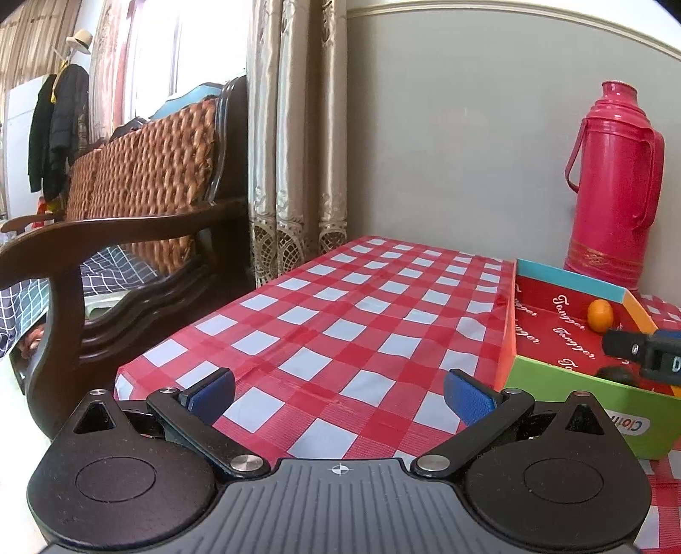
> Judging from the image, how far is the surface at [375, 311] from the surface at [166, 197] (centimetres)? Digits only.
70.1
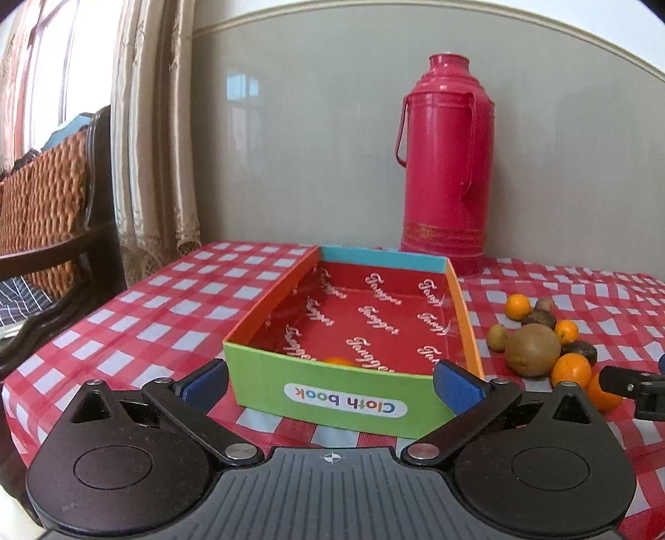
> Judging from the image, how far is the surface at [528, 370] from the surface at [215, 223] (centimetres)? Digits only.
69.6
